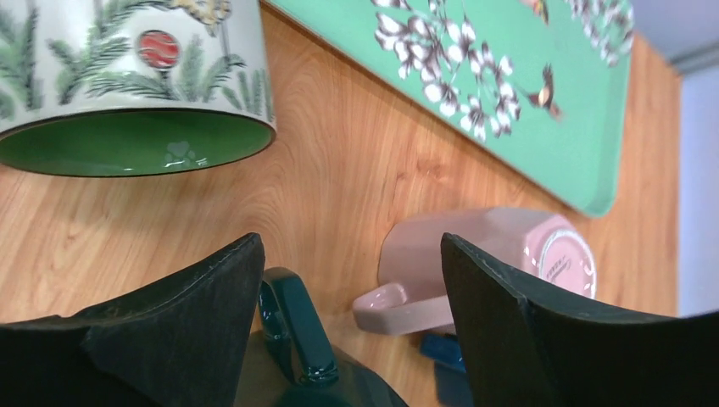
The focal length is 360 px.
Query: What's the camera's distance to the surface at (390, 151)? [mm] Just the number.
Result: 274
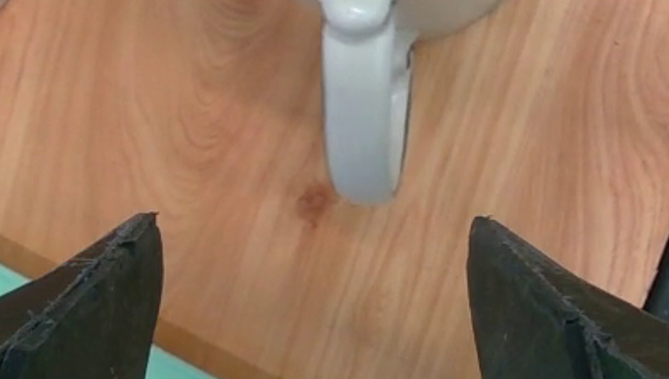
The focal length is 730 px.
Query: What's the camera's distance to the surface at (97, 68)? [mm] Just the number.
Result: 278
